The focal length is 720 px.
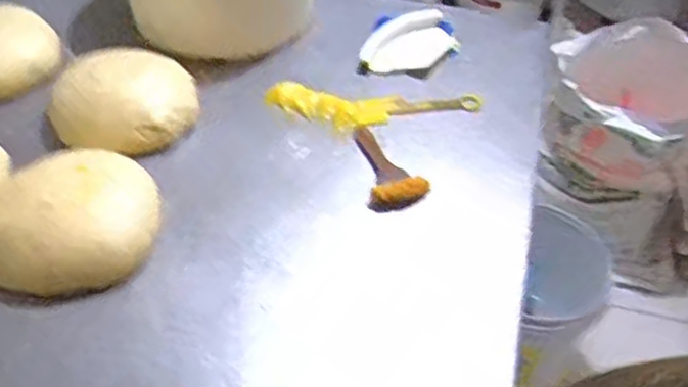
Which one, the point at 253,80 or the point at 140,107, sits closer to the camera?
the point at 140,107

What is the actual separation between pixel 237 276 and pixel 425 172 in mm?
244

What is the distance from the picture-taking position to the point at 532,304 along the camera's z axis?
173.0 centimetres

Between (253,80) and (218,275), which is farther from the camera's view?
(253,80)

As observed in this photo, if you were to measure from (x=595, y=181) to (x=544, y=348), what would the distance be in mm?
497

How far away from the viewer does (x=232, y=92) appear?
37.52 inches

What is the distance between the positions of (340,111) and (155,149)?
0.234 meters

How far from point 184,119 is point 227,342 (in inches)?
12.34

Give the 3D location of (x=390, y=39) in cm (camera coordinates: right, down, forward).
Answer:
(6.9, -23.4, 109.5)

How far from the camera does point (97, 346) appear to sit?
68.1 centimetres

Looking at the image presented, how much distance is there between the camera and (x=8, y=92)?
93.0cm

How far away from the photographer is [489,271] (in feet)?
2.586

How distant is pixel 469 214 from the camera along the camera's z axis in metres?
0.817

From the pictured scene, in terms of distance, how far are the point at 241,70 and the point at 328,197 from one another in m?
0.285

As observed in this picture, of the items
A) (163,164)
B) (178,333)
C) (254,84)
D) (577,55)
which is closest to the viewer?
(178,333)

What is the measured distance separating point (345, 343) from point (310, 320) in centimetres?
4.2

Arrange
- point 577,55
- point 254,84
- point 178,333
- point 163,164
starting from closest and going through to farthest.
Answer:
point 178,333 < point 163,164 < point 254,84 < point 577,55

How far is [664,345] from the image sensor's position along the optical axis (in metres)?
1.725

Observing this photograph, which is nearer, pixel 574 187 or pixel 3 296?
pixel 3 296

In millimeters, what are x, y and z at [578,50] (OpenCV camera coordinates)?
(512, -314, 1594)

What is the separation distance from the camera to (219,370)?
26.61 inches

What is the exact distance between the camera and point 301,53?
1.029 metres

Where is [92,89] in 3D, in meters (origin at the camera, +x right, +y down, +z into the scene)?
(-0.304, -0.126, 0.864)
